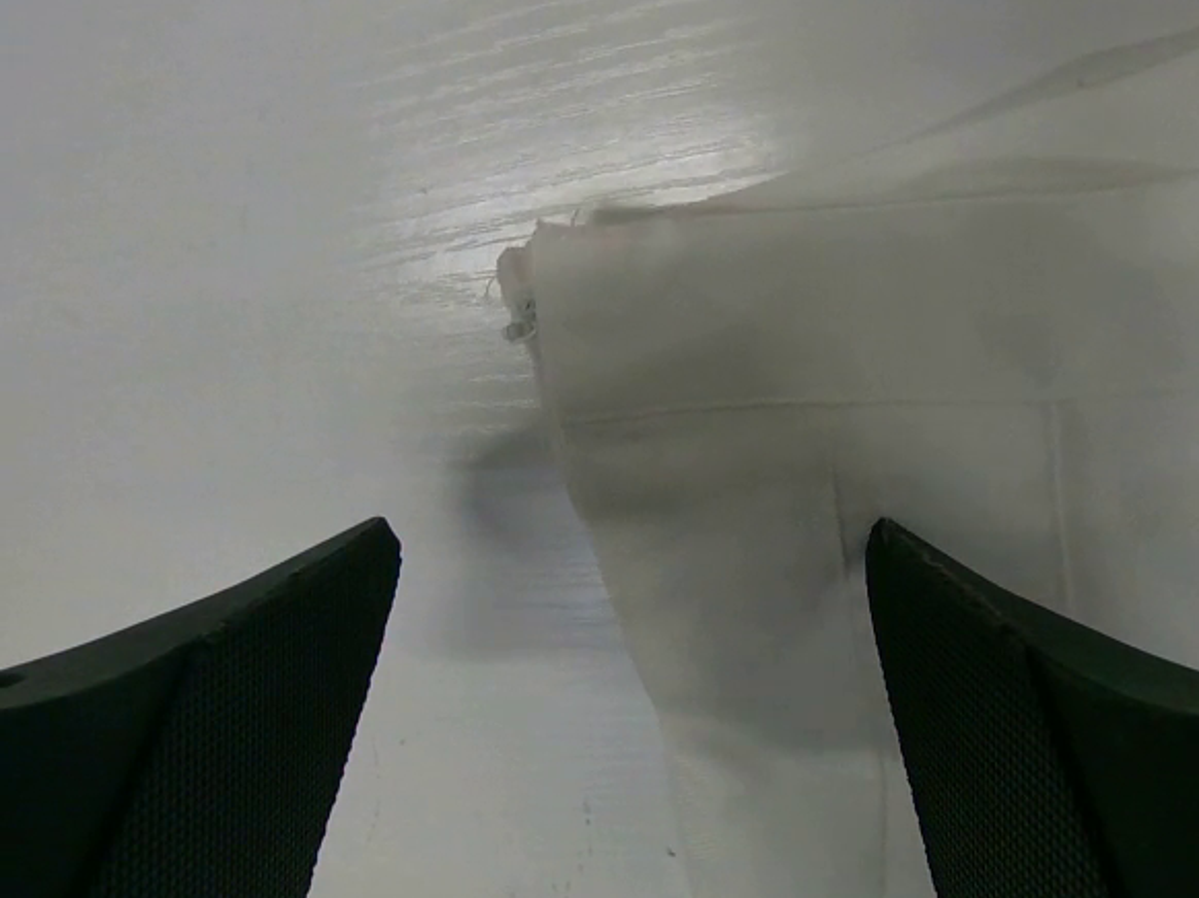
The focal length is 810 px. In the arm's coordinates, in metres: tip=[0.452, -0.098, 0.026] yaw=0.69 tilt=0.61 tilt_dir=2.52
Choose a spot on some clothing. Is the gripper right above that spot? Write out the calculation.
Clothing: pixel (785, 412)
Where the gripper would land: (640, 505)
Offset right in the picture ≈ 0.028 m
Offset up in the picture ≈ 0.021 m
Picture right, in the arm's axes = (cos(yaw), sin(yaw)) = (cos(0.69), sin(0.69)) = (0.771, 0.637)
Picture up, in the arm's axes = (-sin(yaw), cos(yaw)) = (-0.637, 0.771)
Move = offset right × picture right + offset up × picture up = 0.028 × (0.771, 0.637) + 0.021 × (-0.637, 0.771) = (0.008, 0.034) m
New position = tip + move = (0.452, -0.098) + (0.008, 0.034) = (0.460, -0.064) m
Distance to move = √(0.008² + 0.034²) = 0.035 m
Lined up (within 0.02 m)? 0.035 ≥ 0.02, so no
